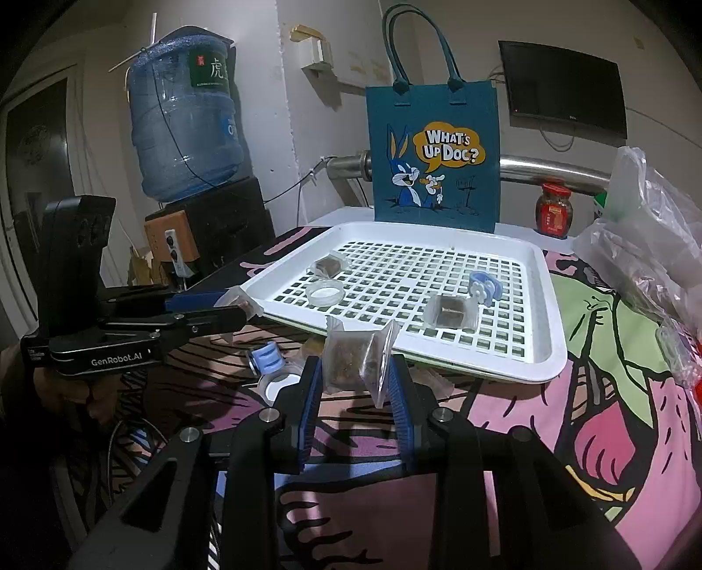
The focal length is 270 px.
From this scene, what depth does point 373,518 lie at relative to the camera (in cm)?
11.1

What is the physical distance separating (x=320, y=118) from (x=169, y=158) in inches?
15.33

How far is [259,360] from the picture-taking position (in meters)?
0.198

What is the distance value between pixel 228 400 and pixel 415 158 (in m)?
0.508

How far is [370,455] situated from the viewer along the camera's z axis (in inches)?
5.85

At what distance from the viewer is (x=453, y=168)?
1.466 ft

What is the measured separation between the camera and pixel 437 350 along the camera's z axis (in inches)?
6.75

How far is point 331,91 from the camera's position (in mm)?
594

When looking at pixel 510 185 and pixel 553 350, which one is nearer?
pixel 553 350

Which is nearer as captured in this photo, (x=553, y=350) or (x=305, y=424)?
(x=305, y=424)

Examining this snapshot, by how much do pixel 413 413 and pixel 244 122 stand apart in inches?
29.55

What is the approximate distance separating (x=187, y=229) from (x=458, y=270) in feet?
1.577

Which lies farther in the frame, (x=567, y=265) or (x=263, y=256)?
(x=263, y=256)

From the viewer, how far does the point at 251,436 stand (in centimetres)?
6.8

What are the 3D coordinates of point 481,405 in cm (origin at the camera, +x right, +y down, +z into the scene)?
(9.2, 8.0, 16.7)

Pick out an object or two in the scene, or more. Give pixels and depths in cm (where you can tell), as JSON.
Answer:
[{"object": "big blue water bottle", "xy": [187, 118]}, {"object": "desk", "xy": [614, 416]}, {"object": "white tray", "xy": [539, 350], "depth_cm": 17.7}, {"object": "flat television", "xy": [566, 88]}]

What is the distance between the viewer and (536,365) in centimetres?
14.5

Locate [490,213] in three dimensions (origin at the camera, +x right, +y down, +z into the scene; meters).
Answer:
(0.255, -0.151, 0.440)
